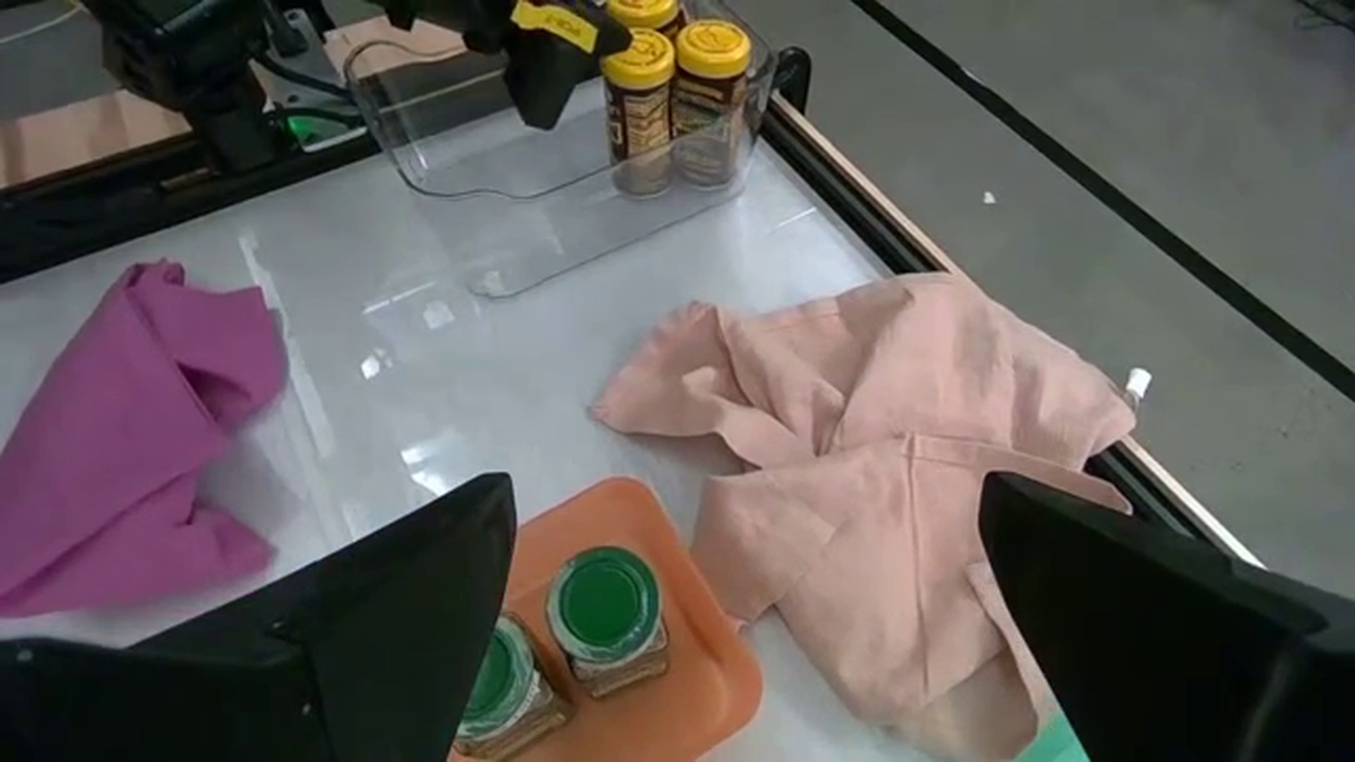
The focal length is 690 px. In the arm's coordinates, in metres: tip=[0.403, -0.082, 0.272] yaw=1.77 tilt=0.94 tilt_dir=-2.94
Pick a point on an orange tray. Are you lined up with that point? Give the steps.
Orange tray: at (661, 720)
Spot straight below the gripper: (709, 722)
Error right in the image ≈ -0.023 m
Error up in the image ≈ 0.002 m
Image right, in the arm's axes = (cos(yaw), sin(yaw)) = (cos(1.77), sin(1.77)) = (-0.198, 0.980)
Image up, in the arm's axes = (-sin(yaw), cos(yaw)) = (-0.980, -0.198)
Move = error right * image right + error up * image up = -0.023 * (-0.198, 0.980) + 0.002 * (-0.980, -0.198) = (0.003, -0.023) m
Target = tip + move = (0.403, -0.082) + (0.003, -0.023) = (0.406, -0.105) m
Distance to move = sqrt(0.003^2 + (-0.023)^2) = 0.023 m
Lined up (within 0.02 m)? 0.023 >= 0.02, so no
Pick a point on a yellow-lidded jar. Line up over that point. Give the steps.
Yellow-lidded jar: at (638, 70)
Spot straight below the gripper: (709, 722)
Error right in the image ≈ -0.044 m
Error up in the image ≈ 0.366 m
Image right, in the arm's axes = (cos(yaw), sin(yaw)) = (cos(1.77), sin(1.77)) = (-0.198, 0.980)
Image up, in the arm's axes = (-sin(yaw), cos(yaw)) = (-0.980, -0.198)
Move = error right * image right + error up * image up = -0.044 * (-0.198, 0.980) + 0.366 * (-0.980, -0.198) = (-0.350, -0.116) m
Target = tip + move = (0.403, -0.082) + (-0.350, -0.116) = (0.053, -0.198) m
Distance to move = sqrt((-0.350)^2 + (-0.116)^2) = 0.369 m
Lined up before the move (within 0.02 m)? 0.369 >= 0.02, so no
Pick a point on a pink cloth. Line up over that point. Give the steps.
Pink cloth: at (172, 363)
Spot straight below the gripper: (709, 722)
Error right in the image ≈ -0.310 m
Error up in the image ≈ 0.180 m
Image right, in the arm's axes = (cos(yaw), sin(yaw)) = (cos(1.77), sin(1.77)) = (-0.198, 0.980)
Image up, in the arm's axes = (-sin(yaw), cos(yaw)) = (-0.980, -0.198)
Move = error right * image right + error up * image up = -0.310 * (-0.198, 0.980) + 0.180 * (-0.980, -0.198) = (-0.115, -0.339) m
Target = tip + move = (0.403, -0.082) + (-0.115, -0.339) = (0.288, -0.421) m
Distance to move = sqrt((-0.115)^2 + (-0.339)^2) = 0.358 m
Lined up before the move (within 0.02 m)? 0.358 >= 0.02, so no
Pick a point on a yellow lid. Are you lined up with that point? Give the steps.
Yellow lid: at (712, 41)
Spot straight below the gripper: (709, 722)
Error right in the image ≈ 0.003 m
Error up in the image ≈ 0.396 m
Image right, in the arm's axes = (cos(yaw), sin(yaw)) = (cos(1.77), sin(1.77)) = (-0.198, 0.980)
Image up, in the arm's axes = (-sin(yaw), cos(yaw)) = (-0.980, -0.198)
Move = error right * image right + error up * image up = 0.003 * (-0.198, 0.980) + 0.396 * (-0.980, -0.198) = (-0.389, -0.075) m
Target = tip + move = (0.403, -0.082) + (-0.389, -0.075) = (0.014, -0.157) m
Distance to move = sqrt((-0.389)^2 + (-0.075)^2) = 0.396 m
Lined up (within 0.02 m)? 0.396 >= 0.02, so no
